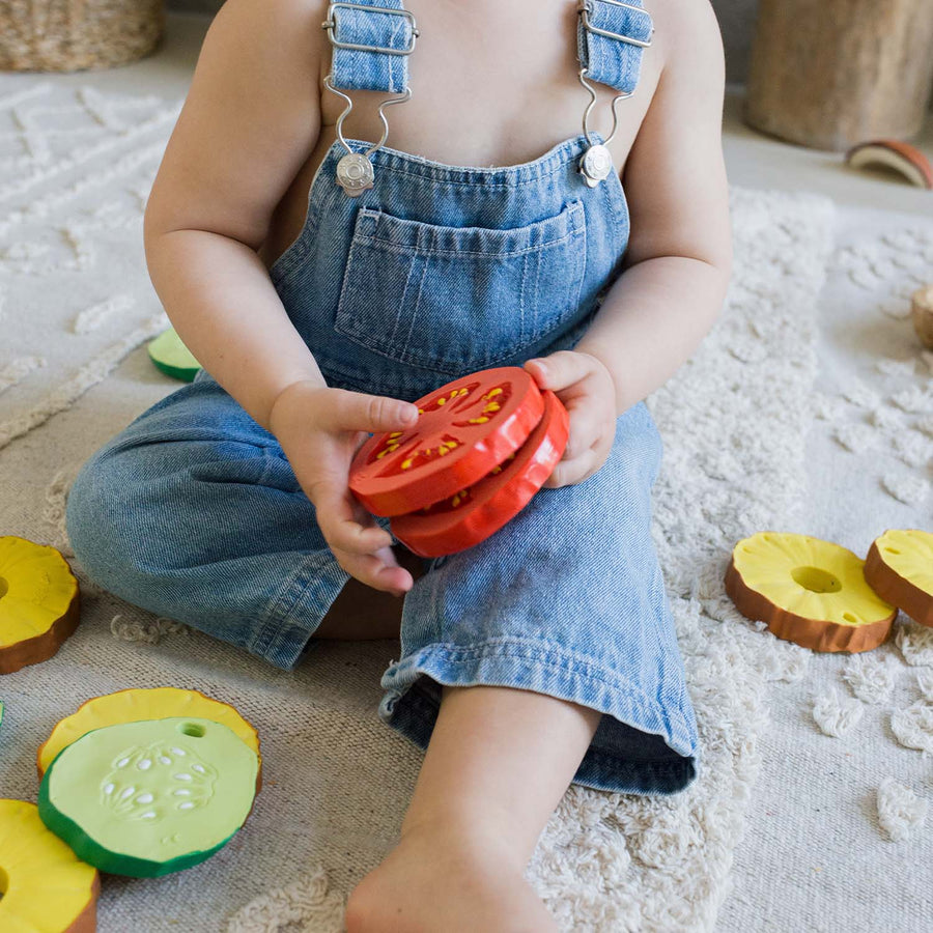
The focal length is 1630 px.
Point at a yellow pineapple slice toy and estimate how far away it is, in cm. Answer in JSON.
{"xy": [807, 593], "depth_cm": 69.3}
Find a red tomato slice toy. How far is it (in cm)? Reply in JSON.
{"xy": [448, 441], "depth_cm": 56.4}
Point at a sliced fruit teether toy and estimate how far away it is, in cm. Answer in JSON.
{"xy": [144, 710], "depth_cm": 60.9}
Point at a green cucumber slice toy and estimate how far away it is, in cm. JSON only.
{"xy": [150, 793], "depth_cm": 55.9}
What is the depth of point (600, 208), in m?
0.684
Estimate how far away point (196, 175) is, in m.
0.655
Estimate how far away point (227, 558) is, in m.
0.664
